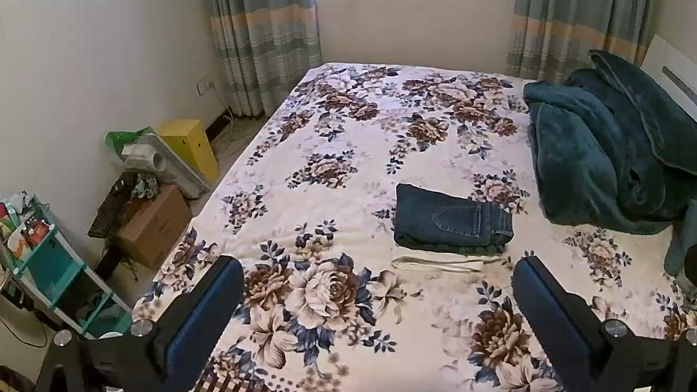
Checking: how far is the bed at (352, 147) from my camera right now?
1.13 m
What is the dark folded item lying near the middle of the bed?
It is a folded pair of dark jeans.
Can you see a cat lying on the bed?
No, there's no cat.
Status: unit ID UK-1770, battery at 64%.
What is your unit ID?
My unit ID is UK-1770.
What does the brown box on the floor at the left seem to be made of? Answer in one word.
Cardboard
How long is the dark jeans at (452, 223) in actual size?
0.30 m
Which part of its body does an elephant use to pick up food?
Its trunk
